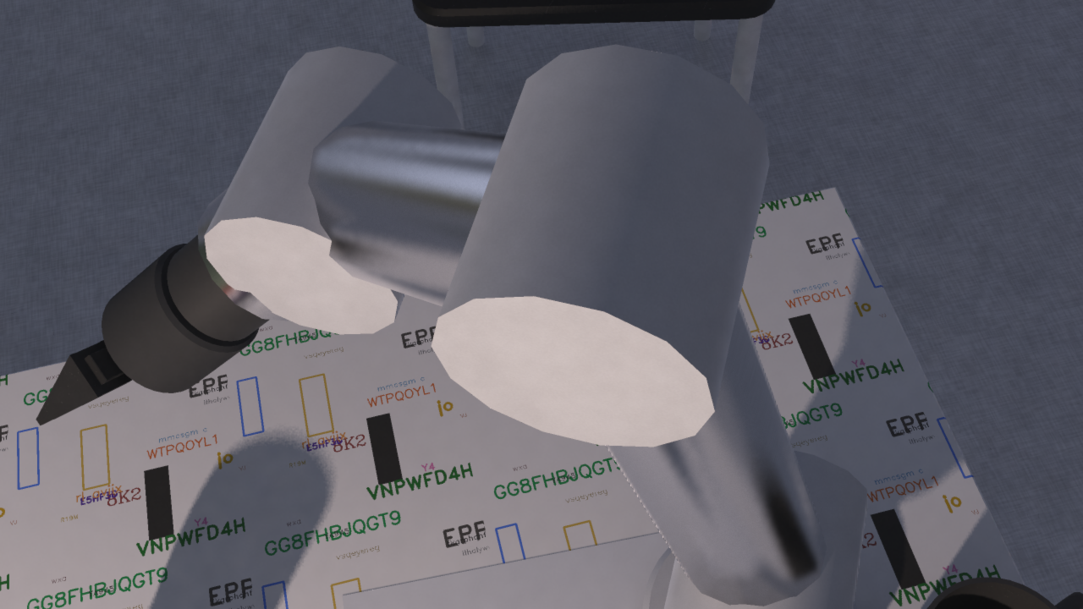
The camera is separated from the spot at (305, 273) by 57.3 centimeters.
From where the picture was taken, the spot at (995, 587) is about 67.9 centimeters away.
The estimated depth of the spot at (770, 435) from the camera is 50.9 centimeters.
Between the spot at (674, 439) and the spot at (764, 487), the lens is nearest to the spot at (674, 439).
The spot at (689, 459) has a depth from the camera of 48.0 centimeters.
